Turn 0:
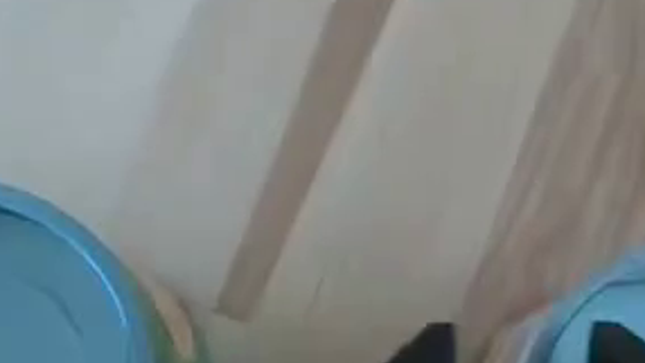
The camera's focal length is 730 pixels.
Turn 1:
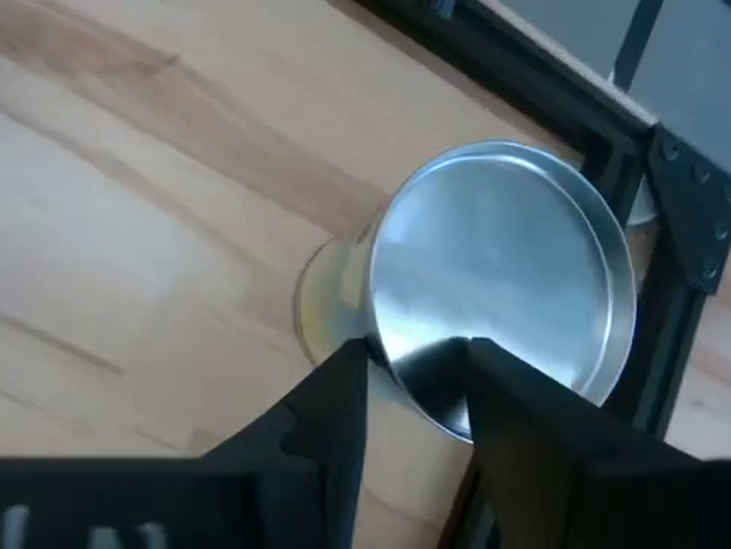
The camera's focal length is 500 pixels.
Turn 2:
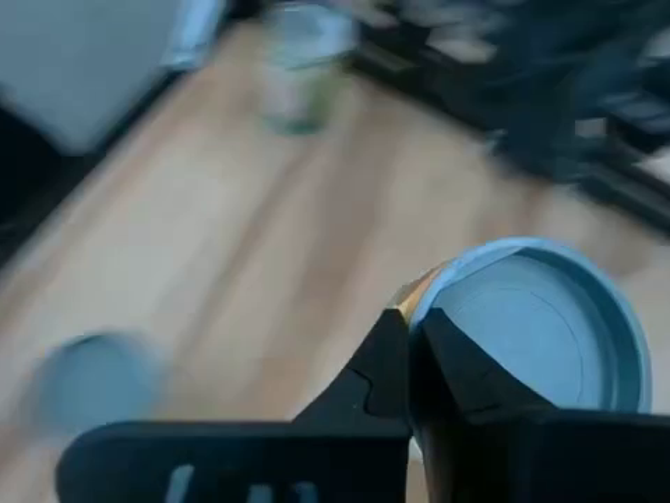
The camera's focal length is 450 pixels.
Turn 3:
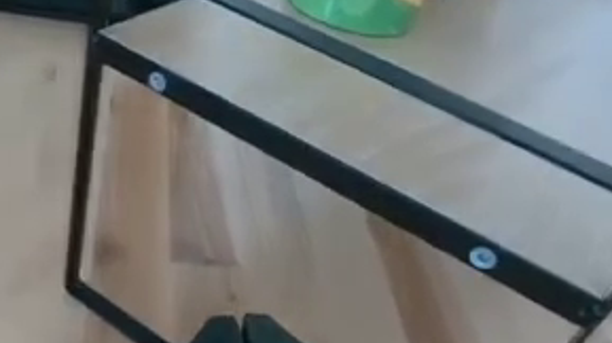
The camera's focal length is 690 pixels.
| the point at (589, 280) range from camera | 22.0 centimeters |
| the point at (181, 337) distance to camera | 34.1 centimeters |
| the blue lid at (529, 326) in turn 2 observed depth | 11.1 centimeters |
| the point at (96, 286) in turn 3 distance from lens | 35.1 centimeters |
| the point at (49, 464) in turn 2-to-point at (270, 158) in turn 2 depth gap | 14.2 centimeters |
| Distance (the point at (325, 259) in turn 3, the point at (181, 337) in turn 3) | 11.4 centimeters |
